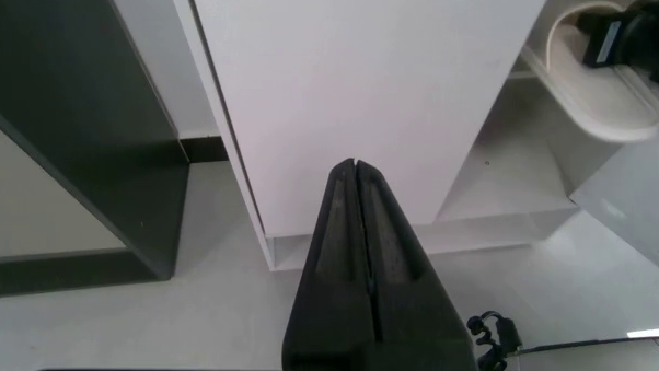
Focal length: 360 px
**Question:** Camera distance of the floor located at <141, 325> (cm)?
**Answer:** 62.5

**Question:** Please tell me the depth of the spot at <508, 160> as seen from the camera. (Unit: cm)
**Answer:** 64.9

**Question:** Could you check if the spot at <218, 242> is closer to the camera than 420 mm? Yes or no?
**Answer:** No

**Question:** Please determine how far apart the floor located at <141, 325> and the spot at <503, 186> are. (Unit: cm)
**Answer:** 67.8

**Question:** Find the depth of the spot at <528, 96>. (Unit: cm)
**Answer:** 69.5

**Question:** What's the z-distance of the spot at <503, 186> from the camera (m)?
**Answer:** 0.624

